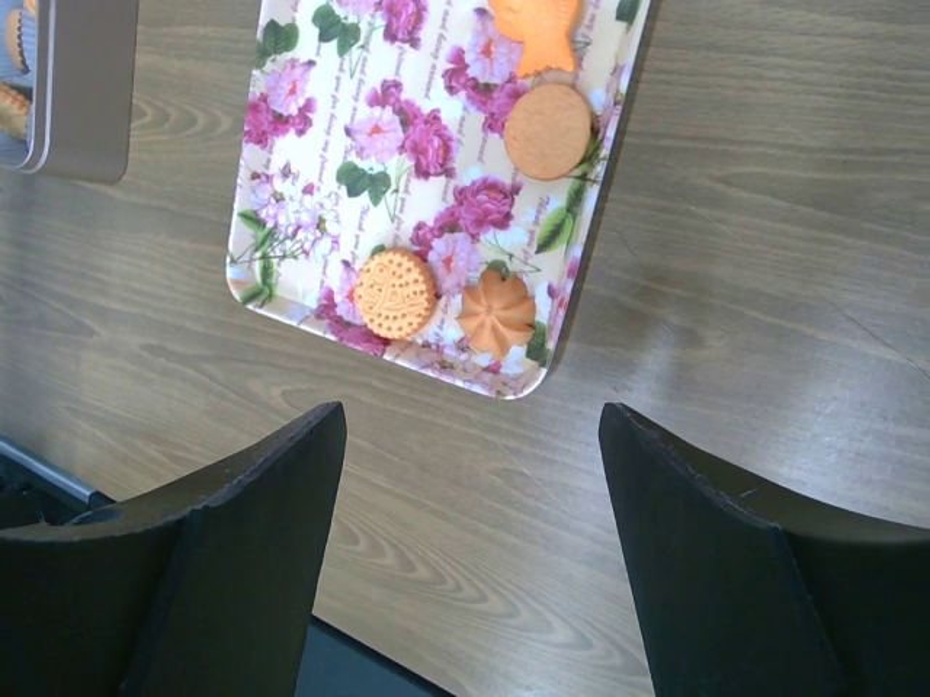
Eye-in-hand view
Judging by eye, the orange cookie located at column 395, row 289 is twelve inches from the camera.
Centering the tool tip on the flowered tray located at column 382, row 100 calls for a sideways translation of two inches left.
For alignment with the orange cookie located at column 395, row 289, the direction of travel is left.
